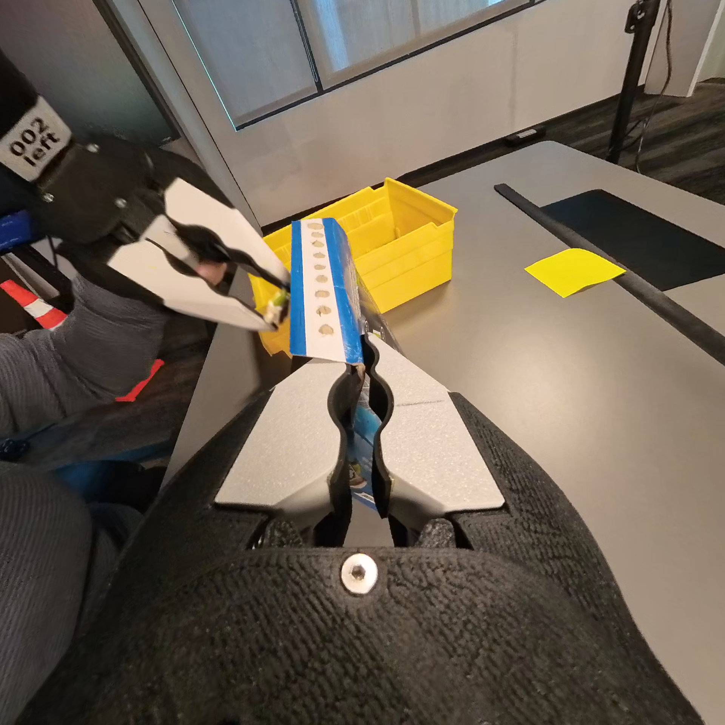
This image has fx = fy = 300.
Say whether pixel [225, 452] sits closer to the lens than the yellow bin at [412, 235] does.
Yes

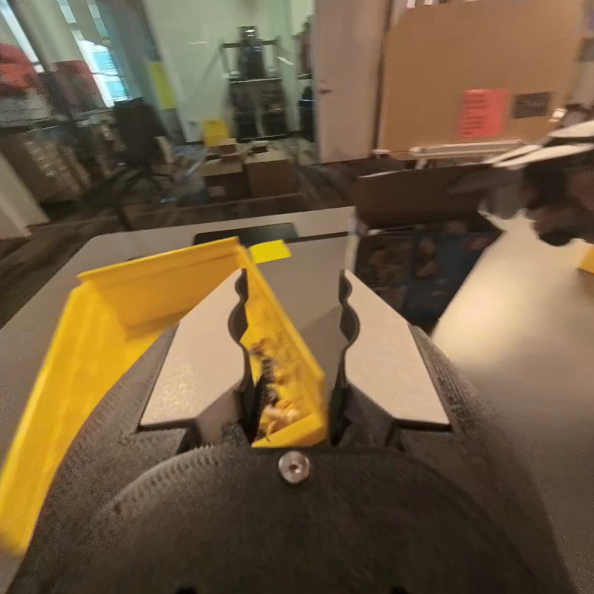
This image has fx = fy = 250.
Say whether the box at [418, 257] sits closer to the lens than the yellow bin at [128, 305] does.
Yes

